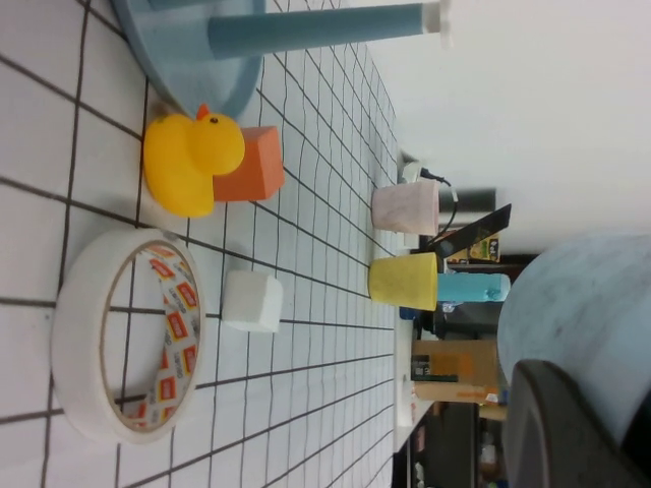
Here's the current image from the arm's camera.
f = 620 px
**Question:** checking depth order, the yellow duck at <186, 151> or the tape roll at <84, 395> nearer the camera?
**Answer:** The tape roll.

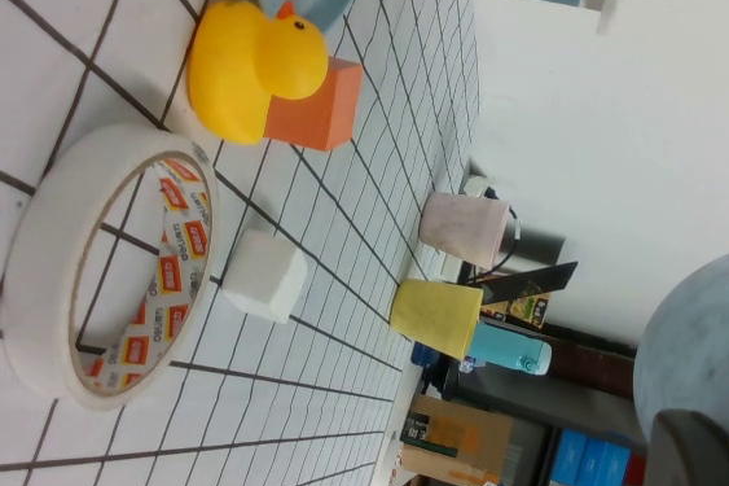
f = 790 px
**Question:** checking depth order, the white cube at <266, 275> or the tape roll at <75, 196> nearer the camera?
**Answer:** The tape roll.

